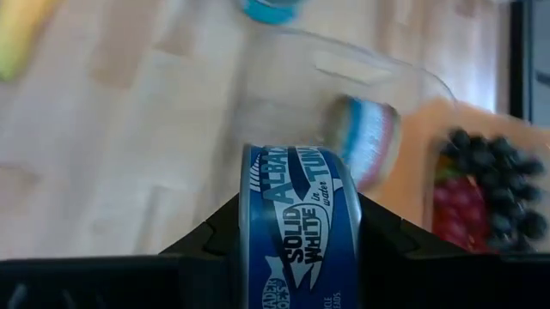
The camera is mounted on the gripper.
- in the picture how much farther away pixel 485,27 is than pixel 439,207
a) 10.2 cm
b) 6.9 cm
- a)
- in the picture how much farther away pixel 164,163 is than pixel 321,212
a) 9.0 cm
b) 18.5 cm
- b)
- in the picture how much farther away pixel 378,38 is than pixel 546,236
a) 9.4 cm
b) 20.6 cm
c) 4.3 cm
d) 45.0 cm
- a)
